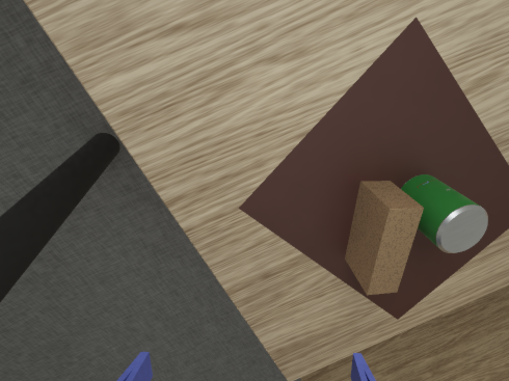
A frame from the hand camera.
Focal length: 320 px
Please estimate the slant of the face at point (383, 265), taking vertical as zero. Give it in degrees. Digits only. 90
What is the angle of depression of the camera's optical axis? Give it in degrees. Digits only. 64
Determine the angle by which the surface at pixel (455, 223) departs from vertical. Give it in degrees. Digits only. 89
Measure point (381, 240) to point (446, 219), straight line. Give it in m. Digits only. 0.082
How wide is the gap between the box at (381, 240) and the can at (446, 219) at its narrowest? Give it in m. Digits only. 0.016
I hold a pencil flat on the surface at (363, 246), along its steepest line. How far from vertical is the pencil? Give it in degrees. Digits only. 0
